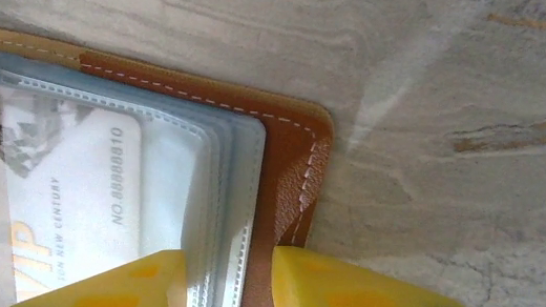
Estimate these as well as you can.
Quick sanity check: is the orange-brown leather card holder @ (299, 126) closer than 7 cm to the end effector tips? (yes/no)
yes
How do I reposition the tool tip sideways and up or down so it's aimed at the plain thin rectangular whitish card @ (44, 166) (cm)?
4.6 cm left; 1.7 cm up
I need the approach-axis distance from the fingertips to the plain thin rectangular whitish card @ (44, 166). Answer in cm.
approximately 1.6 cm
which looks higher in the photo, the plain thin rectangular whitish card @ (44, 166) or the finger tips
the plain thin rectangular whitish card @ (44, 166)
